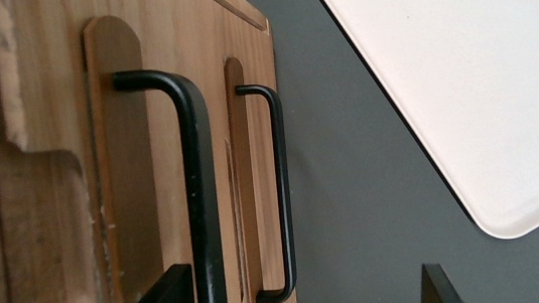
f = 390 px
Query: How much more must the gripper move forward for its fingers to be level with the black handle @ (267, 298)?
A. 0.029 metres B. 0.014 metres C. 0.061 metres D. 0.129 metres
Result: D.
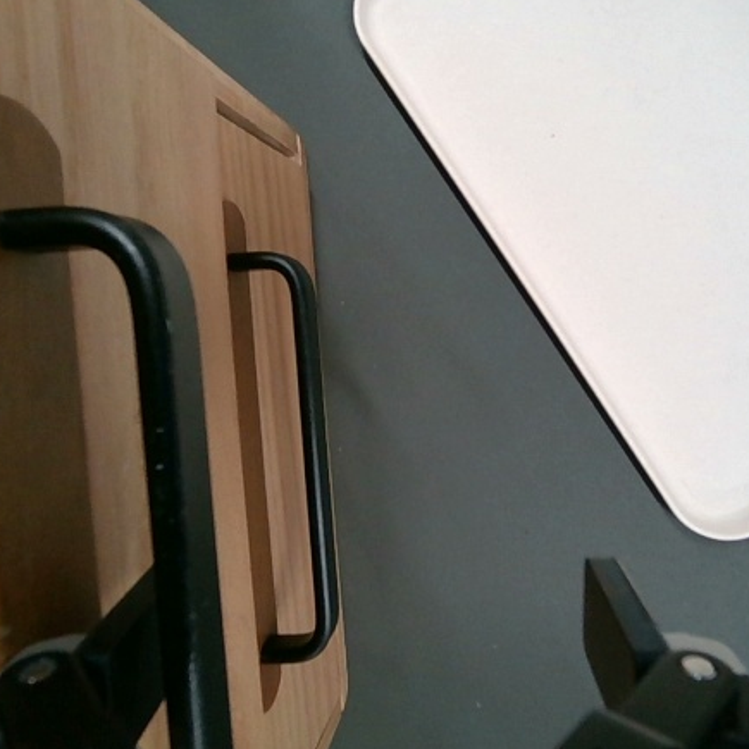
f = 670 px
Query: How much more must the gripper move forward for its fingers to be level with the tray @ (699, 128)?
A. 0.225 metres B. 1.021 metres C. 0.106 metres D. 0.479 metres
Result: A.
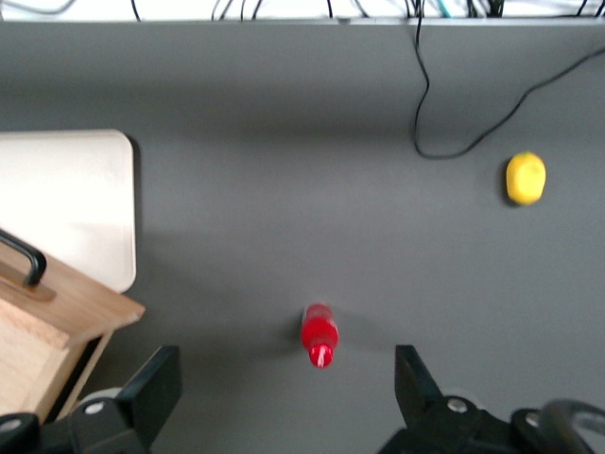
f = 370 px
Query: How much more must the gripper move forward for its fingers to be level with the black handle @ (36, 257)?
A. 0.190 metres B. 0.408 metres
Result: A.
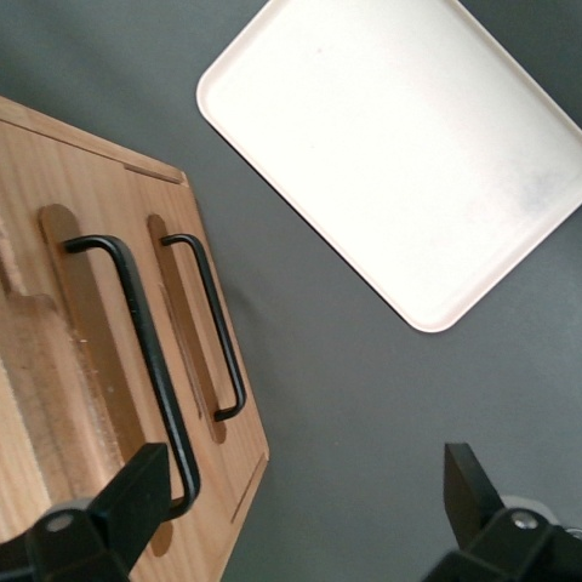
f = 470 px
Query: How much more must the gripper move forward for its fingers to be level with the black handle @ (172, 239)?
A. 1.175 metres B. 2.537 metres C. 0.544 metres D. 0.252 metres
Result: D.
